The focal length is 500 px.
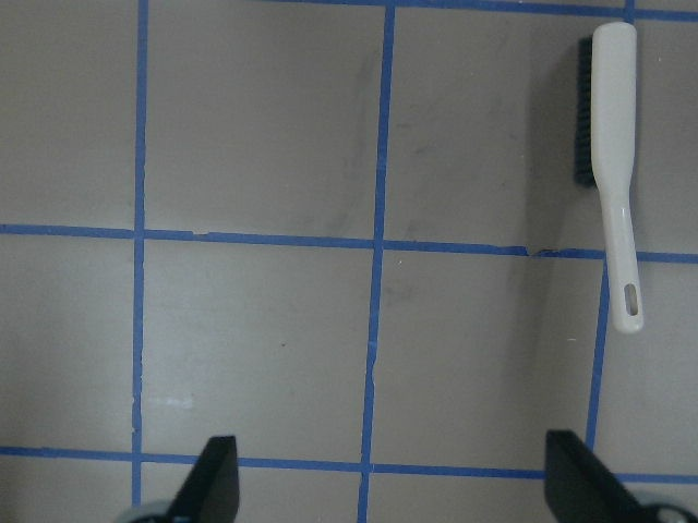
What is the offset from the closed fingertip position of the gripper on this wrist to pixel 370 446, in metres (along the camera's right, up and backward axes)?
(0.005, -0.142, -0.380)

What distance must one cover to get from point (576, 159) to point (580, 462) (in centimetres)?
44.7

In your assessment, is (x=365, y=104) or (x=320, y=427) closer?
(x=365, y=104)

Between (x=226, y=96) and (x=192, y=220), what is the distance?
130 mm

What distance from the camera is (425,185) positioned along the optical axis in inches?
20.20

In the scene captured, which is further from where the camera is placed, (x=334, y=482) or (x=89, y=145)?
(x=334, y=482)

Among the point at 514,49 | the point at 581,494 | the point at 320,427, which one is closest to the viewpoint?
the point at 581,494

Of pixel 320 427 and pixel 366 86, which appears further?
pixel 320 427

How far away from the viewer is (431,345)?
52.9 cm

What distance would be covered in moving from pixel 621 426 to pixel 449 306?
0.228 m

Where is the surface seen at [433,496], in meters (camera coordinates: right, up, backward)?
(0.084, -0.258, -0.545)

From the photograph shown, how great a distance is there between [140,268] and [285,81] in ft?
0.794

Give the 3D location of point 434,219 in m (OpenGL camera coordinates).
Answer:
(0.081, 0.040, -0.516)

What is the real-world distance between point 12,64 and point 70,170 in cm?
11.7

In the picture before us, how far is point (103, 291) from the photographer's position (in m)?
0.522

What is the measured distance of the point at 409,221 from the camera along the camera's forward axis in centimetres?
51.7

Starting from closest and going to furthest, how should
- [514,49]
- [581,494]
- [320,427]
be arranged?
[581,494] < [514,49] < [320,427]

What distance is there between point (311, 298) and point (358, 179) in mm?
132

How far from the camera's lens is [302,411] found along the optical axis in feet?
1.758

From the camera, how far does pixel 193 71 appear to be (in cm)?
50.1

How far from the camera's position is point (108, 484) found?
54.3 cm

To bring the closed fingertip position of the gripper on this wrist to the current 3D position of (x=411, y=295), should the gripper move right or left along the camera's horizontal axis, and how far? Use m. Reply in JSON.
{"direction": "right", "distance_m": 0.047}

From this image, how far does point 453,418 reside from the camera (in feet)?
1.762

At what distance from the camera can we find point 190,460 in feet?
1.774

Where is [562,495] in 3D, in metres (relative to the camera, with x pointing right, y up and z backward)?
(0.055, -0.064, -0.134)

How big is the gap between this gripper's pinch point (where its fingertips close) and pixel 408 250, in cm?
36.9

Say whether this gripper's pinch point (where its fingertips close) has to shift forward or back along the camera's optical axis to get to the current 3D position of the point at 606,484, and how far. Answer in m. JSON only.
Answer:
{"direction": "back", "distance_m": 0.045}
